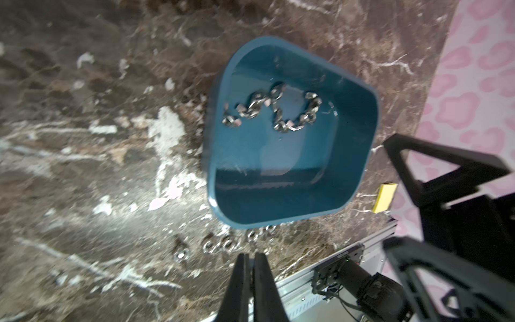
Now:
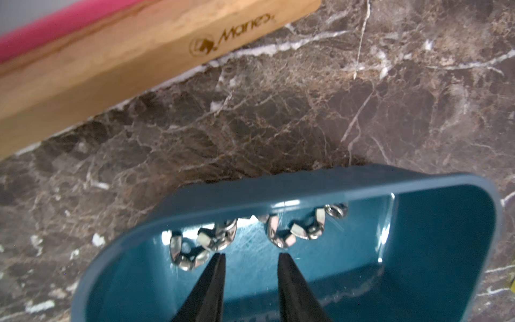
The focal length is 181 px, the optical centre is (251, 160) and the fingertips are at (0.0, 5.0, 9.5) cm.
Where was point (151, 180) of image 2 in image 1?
[218, 53]
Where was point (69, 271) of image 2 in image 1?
[139, 103]
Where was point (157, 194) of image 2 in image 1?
[218, 66]
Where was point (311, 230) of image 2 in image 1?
[297, 124]
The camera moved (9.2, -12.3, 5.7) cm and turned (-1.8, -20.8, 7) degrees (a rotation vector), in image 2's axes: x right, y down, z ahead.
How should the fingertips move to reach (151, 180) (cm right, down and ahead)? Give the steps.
Same point in image 1: (218, 53)
Lens distortion: small
With the camera's turn undone = (218, 53) rotated by (1.8, 20.8, -7) degrees = (271, 47)
Disparity in y = 47 - 180 = -133 px
Pixels from centre = 47 - 160 = -113 px
Depth = (focal length × move down - pixels from centre × move ahead) / disparity = (181 × (-12.3) - (-113) × 5.7) / (-133) = (-2226.3 - (-644.1)) / (-133) = -1582.2 / (-133) = 11.9 cm
Right of the camera = (x - centre x) × depth / focal length = (151 - 251) × 11.9 / 181 = -6.6 cm
Down from the camera = (y - centre y) × depth / focal length = (180 - 160) × 11.9 / 181 = 1.3 cm
From the fingertips = (right, down, depth) - fingertips = (-6.6, 1.3, 11.9) - (0.0, 5.0, 9.5) = (-6.6, -3.7, 2.4) cm
If I closed now, would that point be between the fingertips? no
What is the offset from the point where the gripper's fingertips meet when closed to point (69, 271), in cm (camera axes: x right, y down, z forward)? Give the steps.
Same point in image 1: (139, 103)
Lens distortion: small
With the camera's turn undone = (139, 103) rotated by (1.8, 20.8, -7) degrees = (210, 114)
Disparity in y = 114 - 271 = -157 px
Pixels from centre = 114 - 160 = -46 px
Depth = (focal length × move down - pixels from centre × move ahead) / disparity = (181 × (-12.3) - (-46) × 5.7) / (-157) = (-2226.3 - (-262.2)) / (-157) = -1964.1 / (-157) = 12.5 cm
Right of the camera ≈ -12.7 cm
Down from the camera ≈ 7.2 cm
From the fingertips = (right, down, depth) - fingertips = (-12.7, 7.2, 12.5) - (0.0, 5.0, 9.5) = (-12.7, 2.2, 3.0) cm
If I closed now, would that point be between the fingertips? no
